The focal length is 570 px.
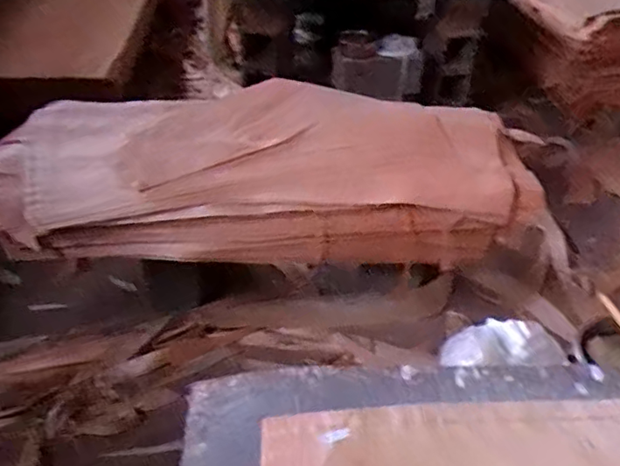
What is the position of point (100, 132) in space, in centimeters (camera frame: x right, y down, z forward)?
(-62.9, -30.0, 169.2)

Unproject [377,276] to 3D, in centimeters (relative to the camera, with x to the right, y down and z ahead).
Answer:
(22.8, 14.6, 192.7)

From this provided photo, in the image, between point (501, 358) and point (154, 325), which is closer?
point (501, 358)

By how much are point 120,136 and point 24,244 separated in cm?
40.3

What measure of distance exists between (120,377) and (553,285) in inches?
63.56

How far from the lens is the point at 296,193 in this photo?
1570 millimetres

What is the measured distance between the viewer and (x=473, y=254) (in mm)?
1786

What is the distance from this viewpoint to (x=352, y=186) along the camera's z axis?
1581mm

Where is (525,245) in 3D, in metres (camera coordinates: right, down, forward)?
(0.846, 0.050, 2.249)

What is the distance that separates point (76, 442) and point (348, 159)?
3.660 feet

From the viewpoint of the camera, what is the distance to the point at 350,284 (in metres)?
1.967

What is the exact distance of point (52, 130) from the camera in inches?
68.59

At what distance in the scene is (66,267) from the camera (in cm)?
203.3

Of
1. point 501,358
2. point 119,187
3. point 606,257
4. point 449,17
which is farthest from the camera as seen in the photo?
point 449,17

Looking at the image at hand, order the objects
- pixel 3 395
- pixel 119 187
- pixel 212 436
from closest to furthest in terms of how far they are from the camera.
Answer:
1. pixel 212 436
2. pixel 119 187
3. pixel 3 395

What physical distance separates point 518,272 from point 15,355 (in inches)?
71.34

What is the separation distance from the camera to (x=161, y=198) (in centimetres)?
154.2

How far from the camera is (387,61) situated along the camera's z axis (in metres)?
2.582

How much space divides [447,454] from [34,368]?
145.7 centimetres

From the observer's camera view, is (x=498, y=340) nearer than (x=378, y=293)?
Yes

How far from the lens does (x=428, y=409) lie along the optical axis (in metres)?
0.815

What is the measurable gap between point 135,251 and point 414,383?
1024 mm

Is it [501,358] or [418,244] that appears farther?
[418,244]
